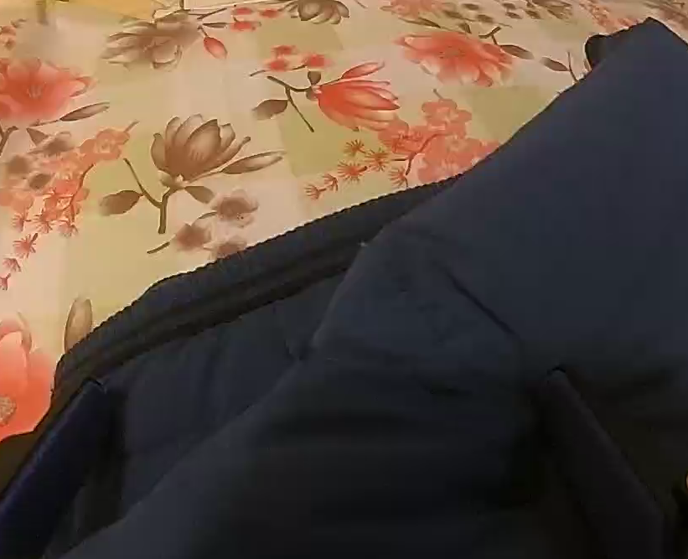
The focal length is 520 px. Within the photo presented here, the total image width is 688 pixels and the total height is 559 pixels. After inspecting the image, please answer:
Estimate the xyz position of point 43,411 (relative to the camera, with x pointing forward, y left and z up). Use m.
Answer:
(0.174, 0.116, -0.054)

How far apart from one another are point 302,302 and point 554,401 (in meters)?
0.069

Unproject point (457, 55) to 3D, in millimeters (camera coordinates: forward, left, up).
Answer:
(328, -80, 153)

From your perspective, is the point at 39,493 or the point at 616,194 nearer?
the point at 39,493

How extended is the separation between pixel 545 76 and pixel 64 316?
328 millimetres

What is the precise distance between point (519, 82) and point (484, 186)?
227 millimetres

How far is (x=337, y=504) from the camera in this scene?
0.097 metres

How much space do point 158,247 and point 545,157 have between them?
0.547ft

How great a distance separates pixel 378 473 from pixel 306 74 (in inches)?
10.41

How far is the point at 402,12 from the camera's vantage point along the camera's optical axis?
0.361 meters

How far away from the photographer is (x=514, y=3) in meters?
0.389

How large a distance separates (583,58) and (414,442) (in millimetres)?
357

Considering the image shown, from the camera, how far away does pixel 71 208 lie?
0.233m

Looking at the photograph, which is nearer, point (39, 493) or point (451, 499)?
point (39, 493)

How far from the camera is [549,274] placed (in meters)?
0.117

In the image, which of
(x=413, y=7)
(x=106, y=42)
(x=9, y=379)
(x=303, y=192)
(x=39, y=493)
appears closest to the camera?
(x=39, y=493)

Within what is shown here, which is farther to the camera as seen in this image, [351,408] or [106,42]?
[106,42]

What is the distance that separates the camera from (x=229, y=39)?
32.6 cm

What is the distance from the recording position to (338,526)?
0.095 metres

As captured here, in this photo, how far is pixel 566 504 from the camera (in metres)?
0.093

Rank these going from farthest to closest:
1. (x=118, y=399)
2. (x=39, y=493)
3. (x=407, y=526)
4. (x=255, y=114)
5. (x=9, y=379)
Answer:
(x=255, y=114) > (x=9, y=379) > (x=118, y=399) > (x=407, y=526) > (x=39, y=493)

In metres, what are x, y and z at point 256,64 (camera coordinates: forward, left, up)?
(0.308, 0.055, 0.137)

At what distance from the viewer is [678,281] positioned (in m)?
0.113
